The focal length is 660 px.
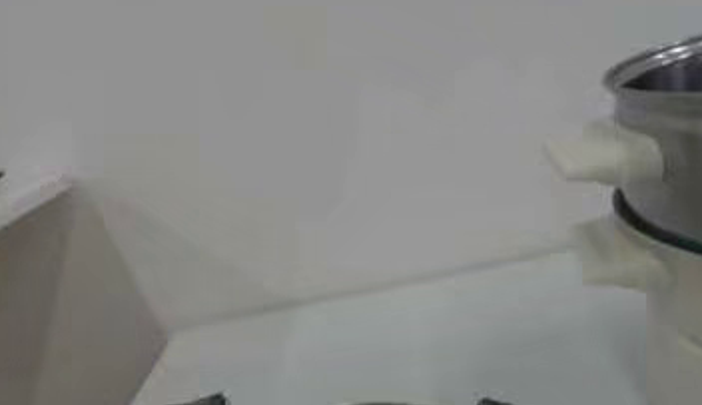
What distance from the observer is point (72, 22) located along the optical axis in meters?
0.690

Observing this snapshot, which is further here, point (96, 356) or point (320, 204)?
point (96, 356)

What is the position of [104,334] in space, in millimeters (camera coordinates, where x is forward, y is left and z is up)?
(774, 298, -159)

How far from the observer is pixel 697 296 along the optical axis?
32.8 centimetres

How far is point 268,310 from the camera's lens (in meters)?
0.752

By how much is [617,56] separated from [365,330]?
0.371 meters

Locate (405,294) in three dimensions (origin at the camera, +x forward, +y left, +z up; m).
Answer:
(0.705, -0.058, -0.100)

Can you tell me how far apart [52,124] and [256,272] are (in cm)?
27.6

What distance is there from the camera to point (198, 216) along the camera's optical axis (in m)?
0.733

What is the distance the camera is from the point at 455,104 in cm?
69.1

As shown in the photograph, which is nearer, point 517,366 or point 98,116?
point 517,366

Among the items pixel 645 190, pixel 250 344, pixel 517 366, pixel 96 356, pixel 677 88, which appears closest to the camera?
pixel 645 190

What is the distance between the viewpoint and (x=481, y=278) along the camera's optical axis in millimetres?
698

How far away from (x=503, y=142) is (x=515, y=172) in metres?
0.035

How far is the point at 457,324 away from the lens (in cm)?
61.5

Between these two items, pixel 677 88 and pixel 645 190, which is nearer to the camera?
pixel 645 190

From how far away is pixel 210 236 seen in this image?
0.737 m

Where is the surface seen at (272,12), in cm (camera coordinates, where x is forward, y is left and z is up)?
(67.9, 8.1, 19.1)

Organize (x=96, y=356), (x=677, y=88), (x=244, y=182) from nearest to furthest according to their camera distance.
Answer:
(x=677, y=88) → (x=244, y=182) → (x=96, y=356)

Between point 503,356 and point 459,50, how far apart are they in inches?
12.27

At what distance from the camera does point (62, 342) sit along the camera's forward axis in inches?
30.64

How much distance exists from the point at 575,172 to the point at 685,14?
16.65 inches

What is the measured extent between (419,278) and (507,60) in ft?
0.813
